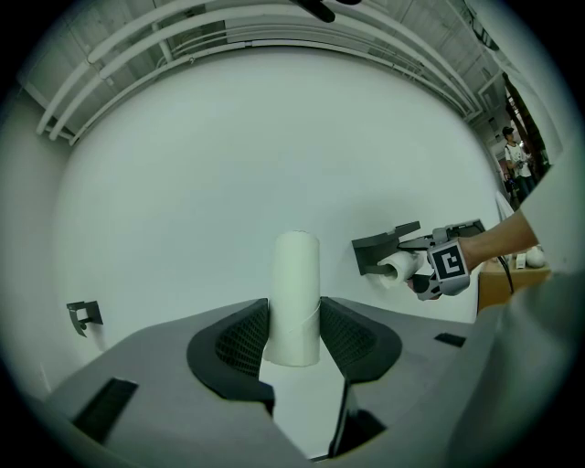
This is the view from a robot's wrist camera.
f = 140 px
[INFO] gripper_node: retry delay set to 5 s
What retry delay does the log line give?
5 s
Could you estimate how far pixel <292, 352> is from the camera? Measure in centimetres. Round it.
8 centimetres
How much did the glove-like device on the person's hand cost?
Can't tell from the photo.
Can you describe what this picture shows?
A fisheye view shows a gripper holding a white roll in front of a pale wall with two dark holders, while a hand wearing a device with a black-and-white marker reaches in from the right.
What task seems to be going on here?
Handling white rolls near wall-mounted holders.
